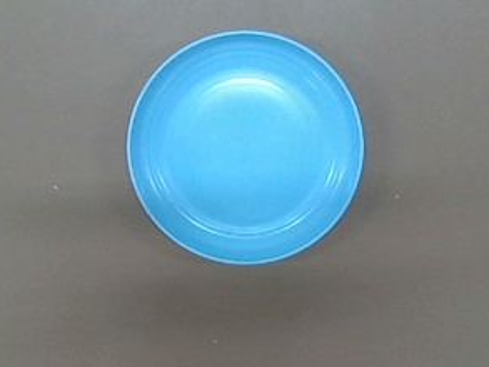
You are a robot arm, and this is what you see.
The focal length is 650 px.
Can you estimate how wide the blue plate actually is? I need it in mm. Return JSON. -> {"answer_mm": 200}
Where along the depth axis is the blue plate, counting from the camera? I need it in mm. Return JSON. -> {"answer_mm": 559}
